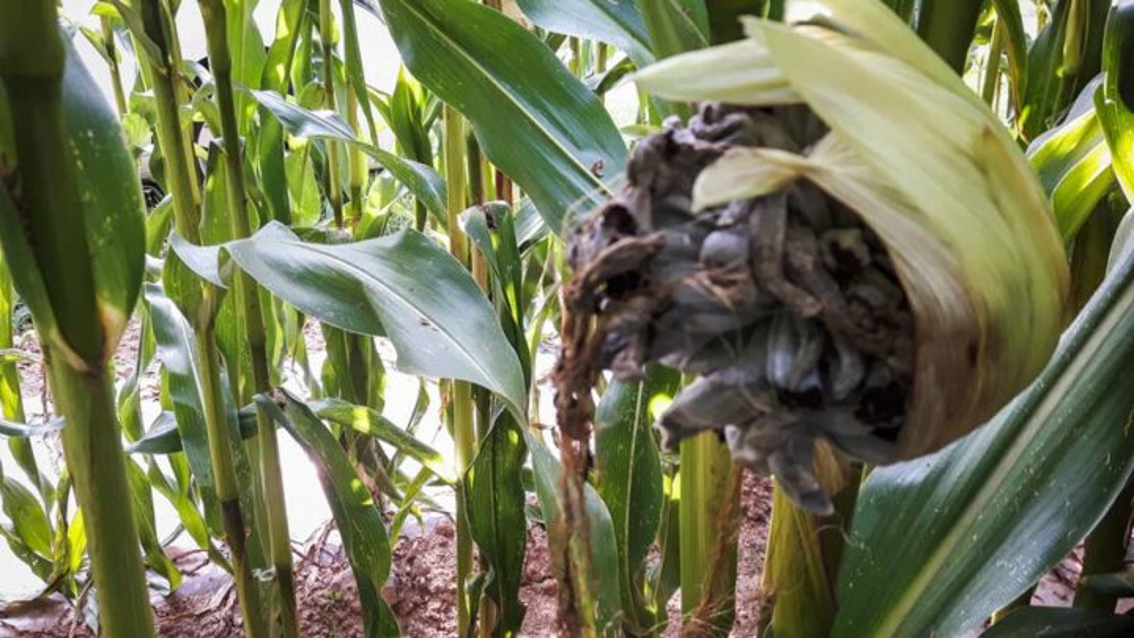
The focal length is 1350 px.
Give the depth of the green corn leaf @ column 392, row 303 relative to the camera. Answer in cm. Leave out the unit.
97.9
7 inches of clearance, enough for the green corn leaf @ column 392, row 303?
yes
